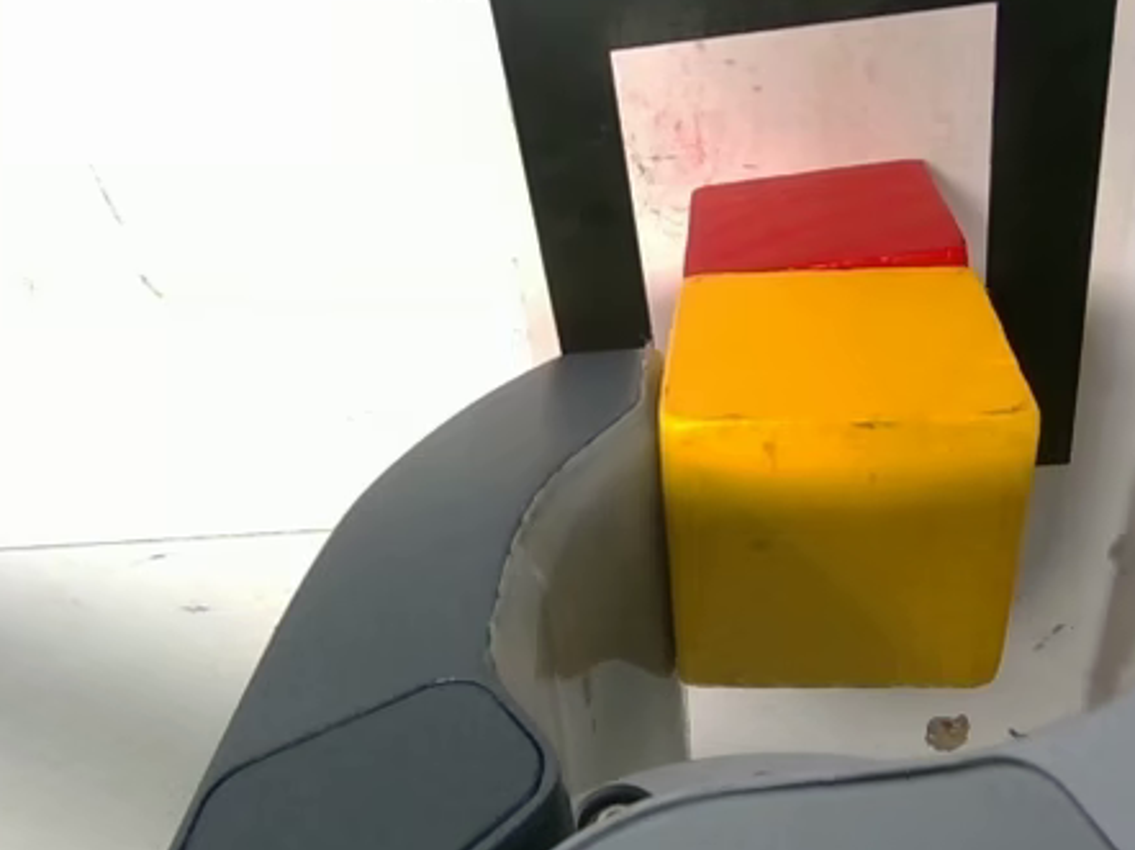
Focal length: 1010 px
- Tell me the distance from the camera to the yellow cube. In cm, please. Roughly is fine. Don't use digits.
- eleven centimetres
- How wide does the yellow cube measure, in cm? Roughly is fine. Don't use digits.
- four centimetres
